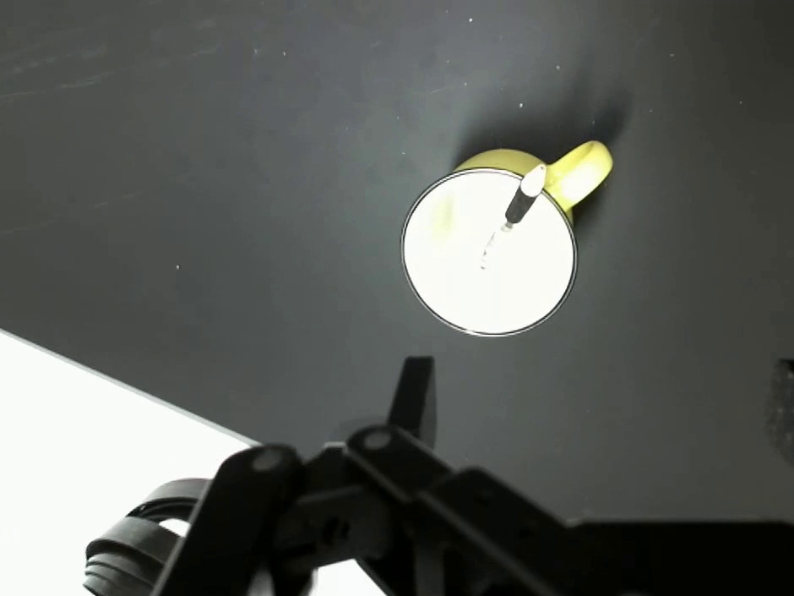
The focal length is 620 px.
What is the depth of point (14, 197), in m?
0.462
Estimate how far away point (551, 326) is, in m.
0.442
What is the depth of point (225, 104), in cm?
40.9
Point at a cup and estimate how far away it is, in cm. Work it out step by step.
Location: (492, 301)
Opposite edges: (417, 199), (576, 252)
Size in the image = sqrt((576 - 417)**2 + (252 - 199)**2) = 168 px
Physical size ~ 8.8 cm
Distance = focal length * physical size / size in the image = 620 * 8.8 / 168 = 32.5 cm
